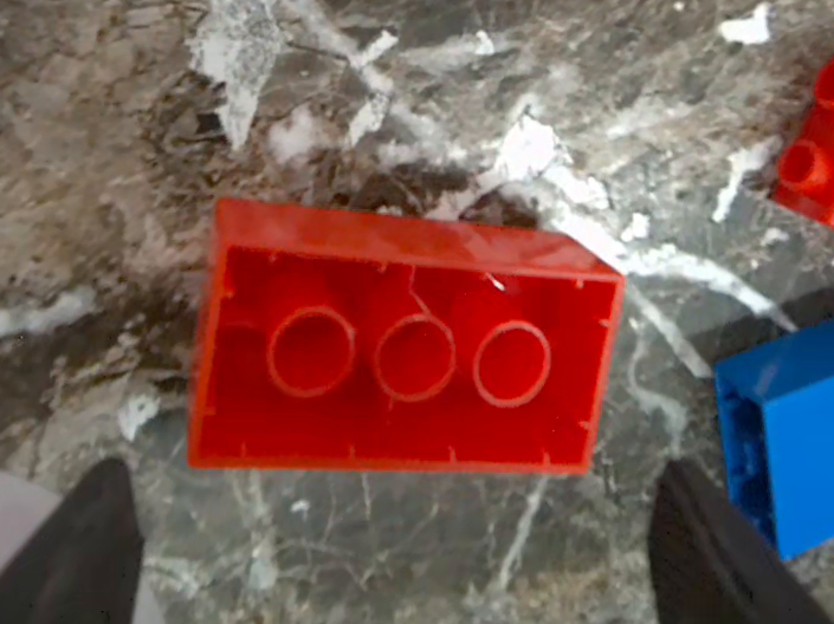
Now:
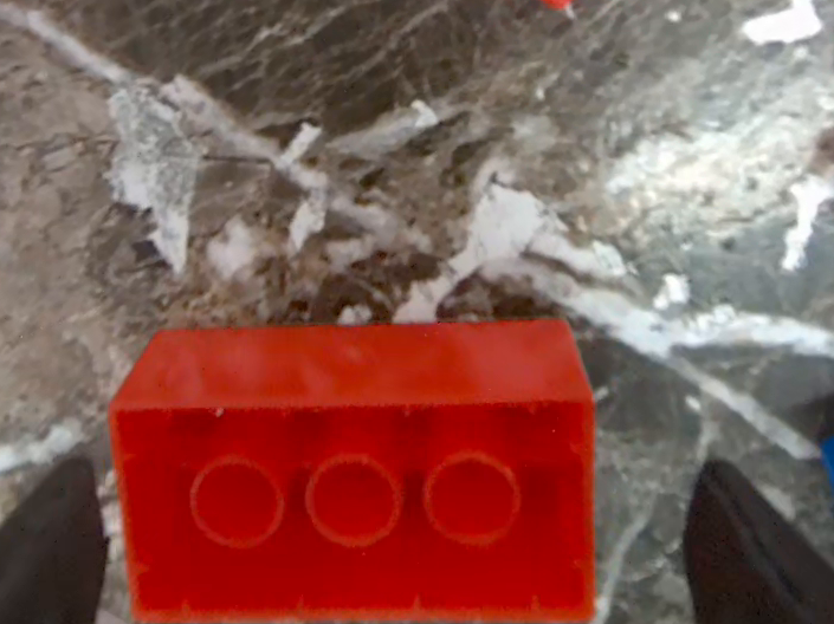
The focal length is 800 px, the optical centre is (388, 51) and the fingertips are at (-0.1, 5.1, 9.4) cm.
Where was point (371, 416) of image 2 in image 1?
[448, 280]
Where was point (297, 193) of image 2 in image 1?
[364, 93]
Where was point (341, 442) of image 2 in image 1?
[416, 303]
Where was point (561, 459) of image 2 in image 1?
[589, 332]
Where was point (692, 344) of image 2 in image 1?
[642, 274]
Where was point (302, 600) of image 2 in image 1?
[351, 450]
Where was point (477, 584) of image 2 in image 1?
[501, 440]
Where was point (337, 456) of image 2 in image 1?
[411, 316]
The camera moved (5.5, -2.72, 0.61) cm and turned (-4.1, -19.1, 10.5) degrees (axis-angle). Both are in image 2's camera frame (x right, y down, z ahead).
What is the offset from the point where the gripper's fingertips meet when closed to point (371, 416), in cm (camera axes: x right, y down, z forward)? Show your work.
Match in image 1: (448, 280)
Lens distortion: small
Corrected for the turn = (448, 280) rotated by (4.1, 19.1, -10.5) degrees = (769, 196)
Disparity in x = 769 - 371 = 398 px
Pixels from centre = 769 - 388 = 381 px
Depth = (focal length × move right - pixels from centre × move ahead) / disparity = (800 × 5.5 - 381 × 0.61) / 398 = (4400 - 232.41) / 398 = 4167.59 / 398 = 10.5 cm
Right of the camera ≈ -0.2 cm
Down from the camera ≈ 4.5 cm
From the fingertips = (right, down, depth) - fingertips = (-0.2, 4.5, 10.5) - (-0.1, 5.1, 9.4) = (-0.1, -0.6, 1.1) cm
Between the fingers? maybe
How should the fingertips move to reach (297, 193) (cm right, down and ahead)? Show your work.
Match in image 1: (364, 93)
Lens distortion: small
Corrected for the turn = (364, 93) rotated by (4.1, 19.1, -10.5) degrees = (640, 15)
Disparity in x = 640 - 297 = 343 px
Pixels from centre = 640 - 388 = 252 px
Depth = (focal length × move right - pixels from centre × move ahead) / disparity = (800 × 5.5 - 252 × 0.61) / 343 = (4400 - 153.72) / 343 = 4246.28 / 343 = 12.4 cm
Right of the camera = (x - centre x) × depth / focal length = (297 - 388) × 12.4 / 800 = -1.4 cm
Down from the camera = (y - centre y) × depth / focal length = (193 - 51) × 12.4 / 800 = 2.2 cm
From the fingertips = (right, down, depth) - fingertips = (-1.4, 2.2, 12.4) - (-0.1, 5.1, 9.4) = (-1.3, -2.9, 3.0) cm
Between the fingers? no
